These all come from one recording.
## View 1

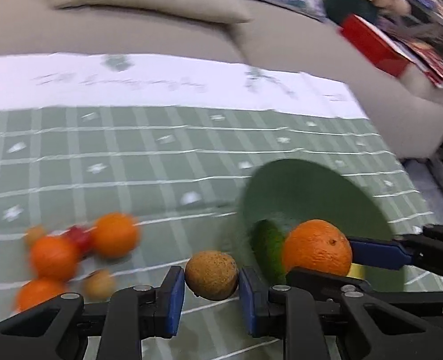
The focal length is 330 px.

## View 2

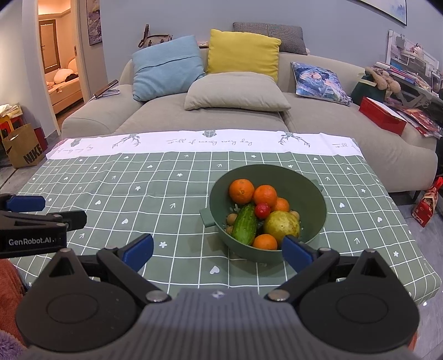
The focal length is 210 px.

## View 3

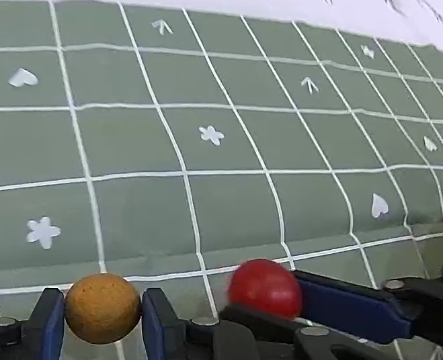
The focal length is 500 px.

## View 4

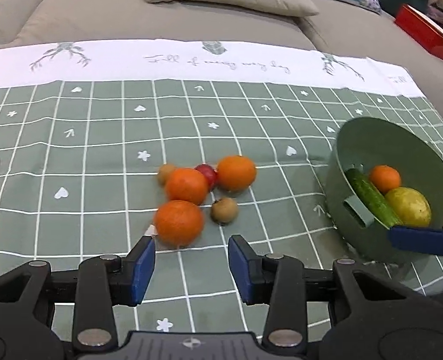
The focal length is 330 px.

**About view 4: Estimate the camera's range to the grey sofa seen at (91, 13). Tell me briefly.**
It's 626 millimeters away.

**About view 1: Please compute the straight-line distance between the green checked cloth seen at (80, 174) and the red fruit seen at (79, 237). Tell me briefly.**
Roughly 91 millimeters.

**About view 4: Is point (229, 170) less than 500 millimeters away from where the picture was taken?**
yes

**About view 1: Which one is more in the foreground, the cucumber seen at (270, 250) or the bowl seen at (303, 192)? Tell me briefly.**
That's the cucumber.

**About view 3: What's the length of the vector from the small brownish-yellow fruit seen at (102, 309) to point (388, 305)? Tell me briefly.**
The distance is about 96 millimeters.

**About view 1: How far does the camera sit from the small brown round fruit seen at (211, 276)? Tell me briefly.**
Roughly 143 millimeters from the viewpoint.

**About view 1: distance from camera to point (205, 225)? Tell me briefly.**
Roughly 350 millimeters.

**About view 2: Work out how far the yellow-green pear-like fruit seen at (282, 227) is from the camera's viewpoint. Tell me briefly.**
It's about 308 millimeters away.

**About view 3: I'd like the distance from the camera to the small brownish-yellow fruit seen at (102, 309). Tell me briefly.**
About 137 millimeters.

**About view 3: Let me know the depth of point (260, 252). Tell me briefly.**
Approximately 242 millimeters.

